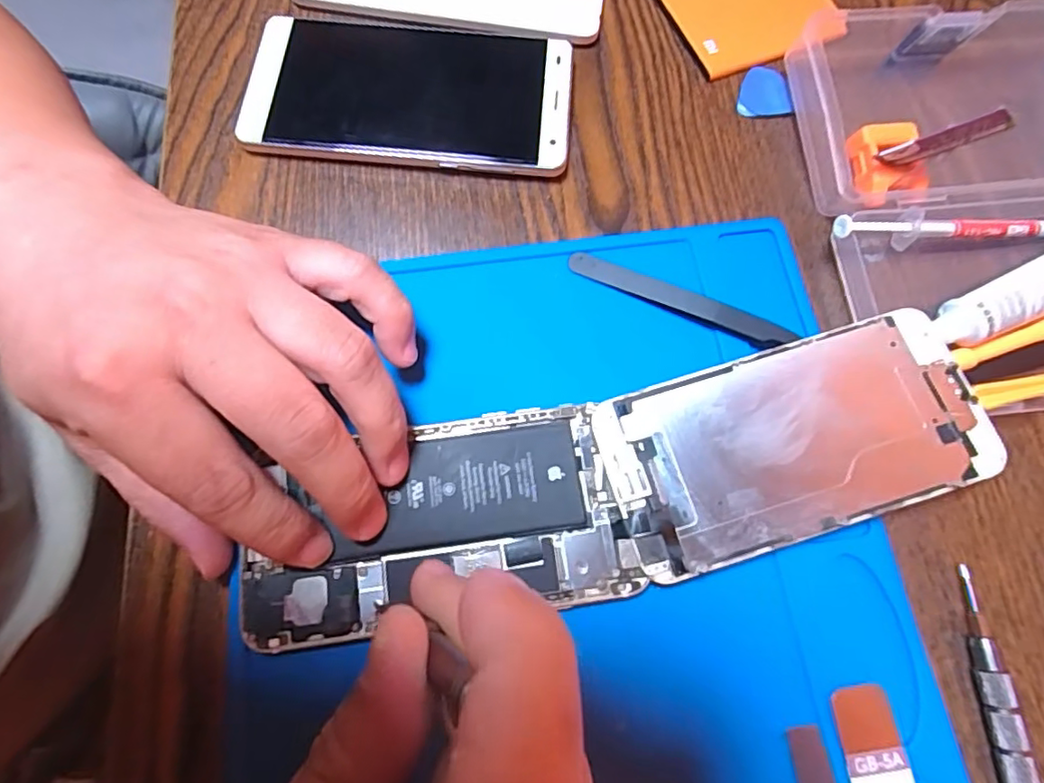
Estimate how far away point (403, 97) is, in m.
0.25
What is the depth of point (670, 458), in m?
0.20
